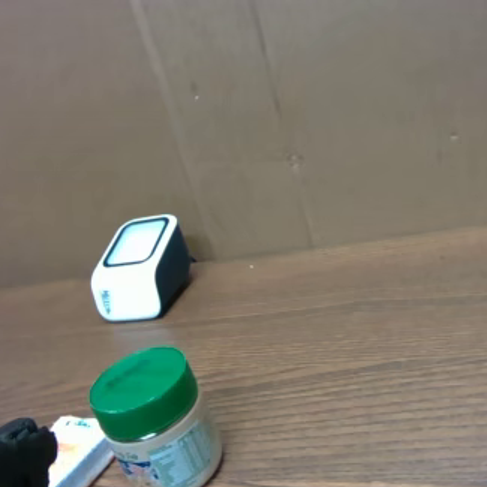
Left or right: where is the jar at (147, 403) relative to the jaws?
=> To grasp the jar at (147, 403), the jaws have to slide left.
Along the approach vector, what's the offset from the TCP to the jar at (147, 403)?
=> Looking down the gripper's axis, the fingertips are behind the jar at (147, 403) by 0.159 m.
